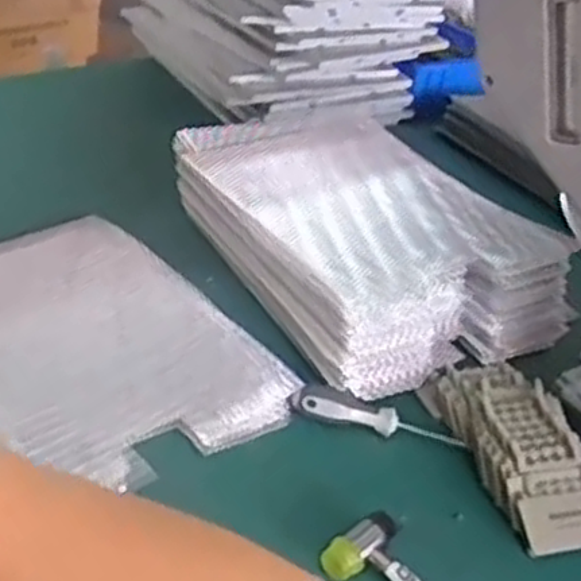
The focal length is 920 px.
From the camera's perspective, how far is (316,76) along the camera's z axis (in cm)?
116.0

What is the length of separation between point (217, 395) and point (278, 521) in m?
0.123

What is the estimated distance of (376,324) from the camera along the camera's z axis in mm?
791

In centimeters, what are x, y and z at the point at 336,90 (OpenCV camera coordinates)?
(6.0, -26.5, 121.2)

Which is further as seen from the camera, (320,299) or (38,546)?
(320,299)

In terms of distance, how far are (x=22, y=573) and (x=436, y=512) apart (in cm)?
37.3

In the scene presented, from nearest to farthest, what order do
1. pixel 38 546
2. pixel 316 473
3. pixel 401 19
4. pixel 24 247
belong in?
pixel 38 546 → pixel 316 473 → pixel 24 247 → pixel 401 19

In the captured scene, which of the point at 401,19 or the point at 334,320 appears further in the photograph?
the point at 401,19

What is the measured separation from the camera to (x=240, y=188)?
0.912 m

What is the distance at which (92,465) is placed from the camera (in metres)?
0.686

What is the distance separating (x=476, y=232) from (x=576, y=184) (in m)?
0.531

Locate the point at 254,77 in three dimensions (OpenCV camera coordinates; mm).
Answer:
(-46, -269, 1143)

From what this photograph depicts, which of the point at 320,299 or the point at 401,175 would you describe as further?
the point at 401,175

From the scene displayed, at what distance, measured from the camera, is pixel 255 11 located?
3.833 ft

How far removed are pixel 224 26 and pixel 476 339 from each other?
0.567 meters

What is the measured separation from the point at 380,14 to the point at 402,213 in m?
0.394

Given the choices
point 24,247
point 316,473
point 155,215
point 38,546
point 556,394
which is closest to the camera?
point 38,546

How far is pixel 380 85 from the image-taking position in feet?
4.147

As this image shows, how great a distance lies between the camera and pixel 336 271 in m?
0.809

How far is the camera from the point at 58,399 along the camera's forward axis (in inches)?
29.14

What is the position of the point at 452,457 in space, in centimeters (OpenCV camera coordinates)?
(13.0, 13.4, 77.2)

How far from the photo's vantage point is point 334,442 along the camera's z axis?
76.4 cm

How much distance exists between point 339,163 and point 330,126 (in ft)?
0.277
